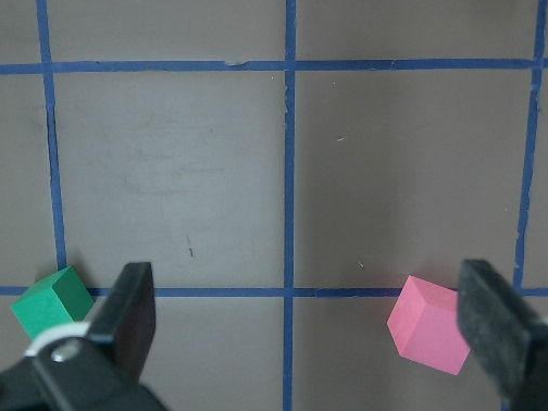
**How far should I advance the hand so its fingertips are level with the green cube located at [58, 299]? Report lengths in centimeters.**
Approx. 28.9 centimeters.

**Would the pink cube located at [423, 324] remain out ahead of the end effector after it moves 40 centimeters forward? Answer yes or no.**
No

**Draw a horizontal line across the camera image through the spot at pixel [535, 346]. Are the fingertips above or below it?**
The fingertips appear above the spot at pixel [535, 346] in the camera image.

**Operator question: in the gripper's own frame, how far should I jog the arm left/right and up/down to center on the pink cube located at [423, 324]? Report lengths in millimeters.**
It's 125 millimeters right and 185 millimeters down.

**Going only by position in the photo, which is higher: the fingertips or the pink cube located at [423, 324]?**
In the photo, the fingertips appear higher than the pink cube located at [423, 324].

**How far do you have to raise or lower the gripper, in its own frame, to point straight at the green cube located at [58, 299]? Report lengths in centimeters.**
The gripper should go 16.8 centimeters down.

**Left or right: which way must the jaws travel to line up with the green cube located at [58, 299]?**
The green cube located at [58, 299]? left.

